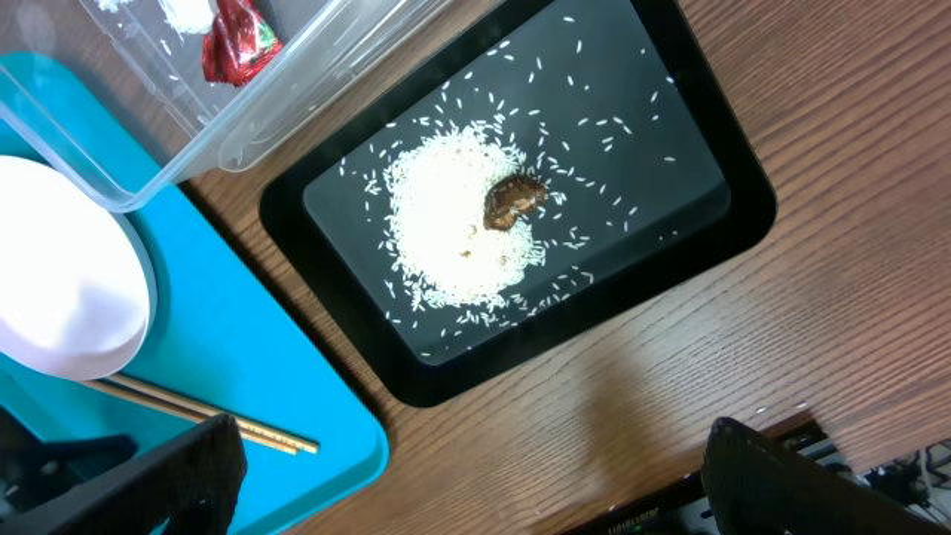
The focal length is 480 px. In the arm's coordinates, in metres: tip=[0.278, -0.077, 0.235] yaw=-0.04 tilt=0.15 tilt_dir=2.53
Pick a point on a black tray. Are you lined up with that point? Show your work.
Black tray: pixel (699, 190)
Where the gripper would land: (518, 202)
Gap right in the picture ≈ 0.112 m
Gap up in the picture ≈ 0.007 m
Picture right, in the arm's axes = (cos(yaw), sin(yaw)) = (cos(-0.04), sin(-0.04)) = (0.999, -0.040)
Picture up, in the arm's axes = (-sin(yaw), cos(yaw)) = (0.040, 0.999)
Move = gap right × picture right + gap up × picture up = 0.112 × (0.999, -0.040) + 0.007 × (0.040, 0.999) = (0.112, 0.003) m
Goal = tip + move = (0.278, -0.077) + (0.112, 0.003) = (0.390, -0.074) m
Distance to move = √(0.112² + 0.003²) = 0.112 m
Lined up (within 0.02 m)? 0.112 ≥ 0.02, so no
